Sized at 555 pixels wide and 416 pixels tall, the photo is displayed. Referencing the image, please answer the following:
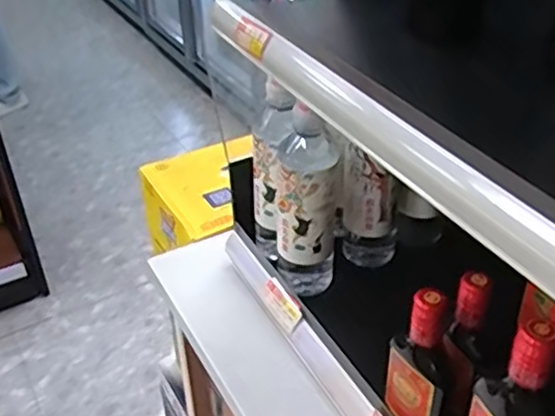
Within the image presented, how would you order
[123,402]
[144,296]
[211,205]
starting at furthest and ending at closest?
[144,296]
[123,402]
[211,205]

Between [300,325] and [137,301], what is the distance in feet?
4.523

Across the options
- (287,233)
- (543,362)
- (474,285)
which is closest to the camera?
(543,362)

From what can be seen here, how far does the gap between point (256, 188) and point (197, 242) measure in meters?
0.140

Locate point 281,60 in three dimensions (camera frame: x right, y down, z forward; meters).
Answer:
(0.003, -0.127, 0.587)

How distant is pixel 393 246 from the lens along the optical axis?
825 mm

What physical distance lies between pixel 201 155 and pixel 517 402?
25.47 inches

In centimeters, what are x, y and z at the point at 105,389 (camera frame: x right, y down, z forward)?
(-43.1, 45.7, 174.2)

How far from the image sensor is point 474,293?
1.798ft

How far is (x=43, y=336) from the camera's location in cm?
191.2

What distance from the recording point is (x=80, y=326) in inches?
76.73

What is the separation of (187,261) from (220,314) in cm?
9.0

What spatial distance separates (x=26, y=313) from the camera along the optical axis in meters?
1.986

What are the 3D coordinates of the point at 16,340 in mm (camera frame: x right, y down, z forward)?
(-704, 359, 1885)

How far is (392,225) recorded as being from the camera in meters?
0.803

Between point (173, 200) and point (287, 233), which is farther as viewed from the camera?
point (173, 200)

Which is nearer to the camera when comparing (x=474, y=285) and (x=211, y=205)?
(x=474, y=285)

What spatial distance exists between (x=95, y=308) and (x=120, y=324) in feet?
0.368

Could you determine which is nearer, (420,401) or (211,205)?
(420,401)

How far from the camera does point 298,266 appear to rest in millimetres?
754

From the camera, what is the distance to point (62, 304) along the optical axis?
2.025 m

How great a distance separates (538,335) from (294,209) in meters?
0.321

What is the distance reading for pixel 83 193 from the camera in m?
2.547
